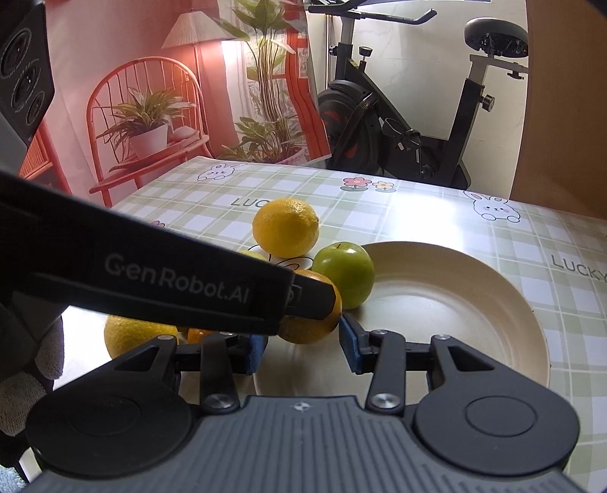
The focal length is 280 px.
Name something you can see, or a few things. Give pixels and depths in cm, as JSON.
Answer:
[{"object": "plate", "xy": [455, 314], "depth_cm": 18.6}]

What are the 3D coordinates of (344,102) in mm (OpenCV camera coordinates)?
(176, -612, 1053)

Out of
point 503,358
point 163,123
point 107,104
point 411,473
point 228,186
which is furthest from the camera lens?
point 163,123

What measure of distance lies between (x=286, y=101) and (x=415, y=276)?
1053 mm

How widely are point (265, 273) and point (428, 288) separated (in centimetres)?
17.4

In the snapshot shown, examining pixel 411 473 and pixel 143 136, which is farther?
pixel 143 136

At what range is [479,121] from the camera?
0.875 meters

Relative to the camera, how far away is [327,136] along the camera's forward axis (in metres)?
1.207

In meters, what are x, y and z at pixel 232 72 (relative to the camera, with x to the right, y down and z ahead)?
(-0.245, -0.633, 0.841)

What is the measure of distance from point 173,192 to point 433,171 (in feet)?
2.772

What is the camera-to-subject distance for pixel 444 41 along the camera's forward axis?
802 millimetres

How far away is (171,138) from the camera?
814 mm

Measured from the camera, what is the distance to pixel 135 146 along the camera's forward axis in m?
0.738

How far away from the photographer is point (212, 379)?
65 millimetres

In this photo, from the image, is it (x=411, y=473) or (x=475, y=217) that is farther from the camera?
(x=475, y=217)

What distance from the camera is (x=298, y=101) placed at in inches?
41.92

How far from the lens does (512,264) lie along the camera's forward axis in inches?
8.69

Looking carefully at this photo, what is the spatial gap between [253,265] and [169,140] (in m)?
0.926
